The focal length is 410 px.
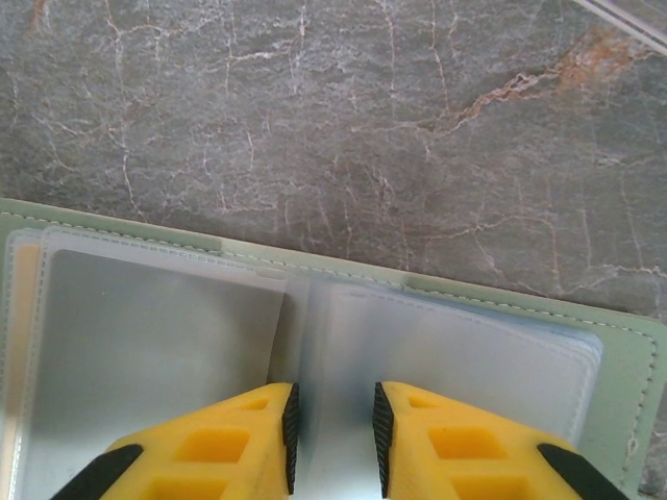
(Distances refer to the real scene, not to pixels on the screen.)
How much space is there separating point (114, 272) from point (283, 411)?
5.2 centimetres

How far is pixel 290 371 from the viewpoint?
3.66 inches

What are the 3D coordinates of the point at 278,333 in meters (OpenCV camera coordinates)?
(-0.013, 0.020, 0.093)

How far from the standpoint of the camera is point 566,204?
0.09 meters

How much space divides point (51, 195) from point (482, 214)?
103 millimetres

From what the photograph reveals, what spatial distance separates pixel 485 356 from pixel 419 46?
2.73 inches

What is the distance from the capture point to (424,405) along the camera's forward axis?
0.08 m

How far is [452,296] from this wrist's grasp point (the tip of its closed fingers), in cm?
3.5

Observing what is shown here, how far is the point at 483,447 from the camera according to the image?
0.07m

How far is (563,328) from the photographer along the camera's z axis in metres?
0.09

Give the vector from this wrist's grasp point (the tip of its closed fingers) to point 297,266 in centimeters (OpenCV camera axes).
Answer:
(-1.0, -3.1, 0.2)

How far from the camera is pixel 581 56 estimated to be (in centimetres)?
8.6

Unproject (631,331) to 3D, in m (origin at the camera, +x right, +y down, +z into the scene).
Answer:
(0.066, 0.019, 0.090)

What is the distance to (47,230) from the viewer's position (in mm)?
97

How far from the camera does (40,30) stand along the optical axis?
9.4 centimetres

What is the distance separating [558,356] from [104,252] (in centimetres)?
10.5

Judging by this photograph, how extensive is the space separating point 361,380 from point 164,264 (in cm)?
5.2

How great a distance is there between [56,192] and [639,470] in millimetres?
151

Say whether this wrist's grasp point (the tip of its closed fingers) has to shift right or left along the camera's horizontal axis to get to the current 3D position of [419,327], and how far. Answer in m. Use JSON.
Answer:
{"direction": "right", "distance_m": 0.018}

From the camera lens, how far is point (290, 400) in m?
0.08

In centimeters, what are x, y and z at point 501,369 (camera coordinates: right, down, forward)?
(3.6, 2.7, 8.9)
